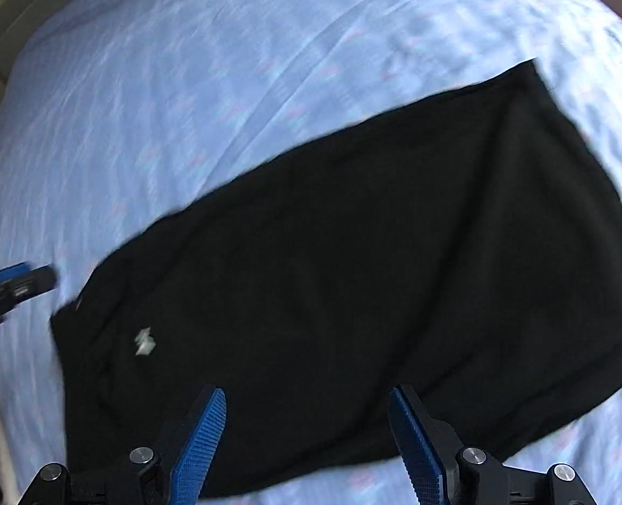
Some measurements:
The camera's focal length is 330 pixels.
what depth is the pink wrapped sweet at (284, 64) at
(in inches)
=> no pink wrapped sweet in view
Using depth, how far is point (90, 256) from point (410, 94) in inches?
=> 14.3 inches
